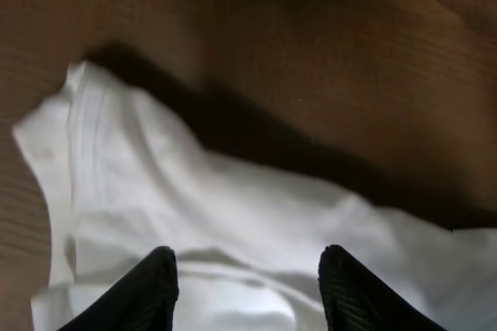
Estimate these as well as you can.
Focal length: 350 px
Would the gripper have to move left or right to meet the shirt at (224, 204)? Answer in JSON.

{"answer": "left"}

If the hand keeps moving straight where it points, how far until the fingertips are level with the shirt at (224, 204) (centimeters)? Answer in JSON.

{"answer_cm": 7}

